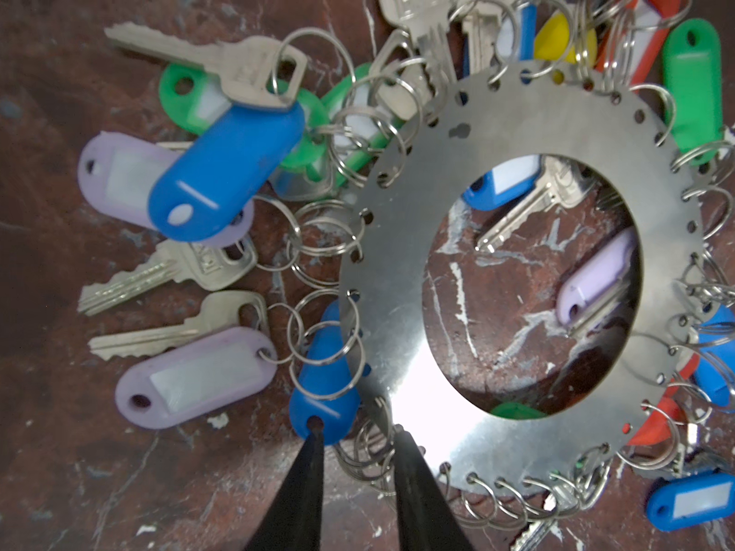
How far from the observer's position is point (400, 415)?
0.10m

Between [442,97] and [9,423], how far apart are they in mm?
162

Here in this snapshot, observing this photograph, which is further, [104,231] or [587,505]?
[587,505]

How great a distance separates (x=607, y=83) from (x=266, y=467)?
170 millimetres

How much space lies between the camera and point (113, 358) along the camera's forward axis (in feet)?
0.31

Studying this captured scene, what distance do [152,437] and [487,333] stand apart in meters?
0.12

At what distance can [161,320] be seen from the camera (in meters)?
0.10

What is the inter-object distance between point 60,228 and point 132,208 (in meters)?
0.02

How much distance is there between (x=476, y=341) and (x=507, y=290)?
2.2cm

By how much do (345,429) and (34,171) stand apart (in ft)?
0.38

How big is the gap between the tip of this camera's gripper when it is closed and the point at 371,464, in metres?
0.02

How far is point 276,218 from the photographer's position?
9.9 cm

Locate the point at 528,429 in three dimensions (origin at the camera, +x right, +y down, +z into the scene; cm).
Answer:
(5.8, 5.2, 11.3)

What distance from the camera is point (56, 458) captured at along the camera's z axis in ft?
0.31

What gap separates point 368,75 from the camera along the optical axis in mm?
95

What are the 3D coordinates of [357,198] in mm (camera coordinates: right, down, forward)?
(-4, -23, 100)

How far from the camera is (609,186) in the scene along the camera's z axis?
121 millimetres

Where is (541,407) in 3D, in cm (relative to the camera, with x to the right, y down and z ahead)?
(7.0, 5.0, 12.7)

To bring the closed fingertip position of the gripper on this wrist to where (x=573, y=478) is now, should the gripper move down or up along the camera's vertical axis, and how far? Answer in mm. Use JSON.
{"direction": "down", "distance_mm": 22}

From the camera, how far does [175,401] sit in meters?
0.10

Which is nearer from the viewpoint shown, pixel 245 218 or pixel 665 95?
pixel 245 218

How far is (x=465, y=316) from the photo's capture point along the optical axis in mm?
116

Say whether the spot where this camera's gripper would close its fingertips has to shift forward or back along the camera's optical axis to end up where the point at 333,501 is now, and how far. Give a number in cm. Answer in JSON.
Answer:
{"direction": "forward", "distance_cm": 2.1}

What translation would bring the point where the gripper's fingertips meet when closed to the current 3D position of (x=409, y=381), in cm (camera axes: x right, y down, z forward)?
(1.7, -1.8, 0.8)

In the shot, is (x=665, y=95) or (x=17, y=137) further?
(x=665, y=95)
